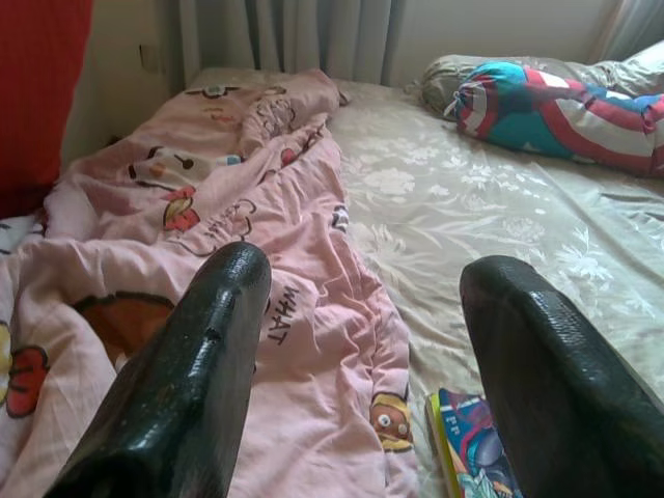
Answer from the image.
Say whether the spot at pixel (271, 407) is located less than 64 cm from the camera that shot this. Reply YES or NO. YES
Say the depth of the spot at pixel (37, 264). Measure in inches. Approximately 14.3 in.
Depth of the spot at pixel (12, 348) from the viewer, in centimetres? Somewhere near 33.5 cm.
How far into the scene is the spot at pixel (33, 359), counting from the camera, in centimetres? That's 33.7 cm.
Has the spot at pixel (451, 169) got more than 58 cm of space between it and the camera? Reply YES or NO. YES
